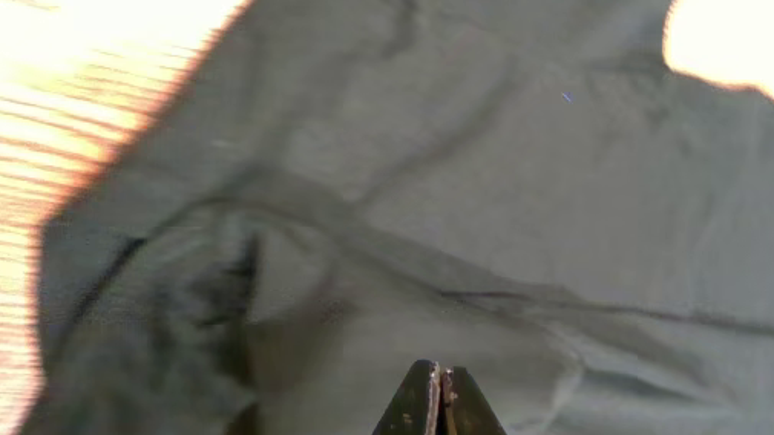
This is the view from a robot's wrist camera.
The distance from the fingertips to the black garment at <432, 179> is 0.16 m.
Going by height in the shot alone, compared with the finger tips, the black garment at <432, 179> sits higher.
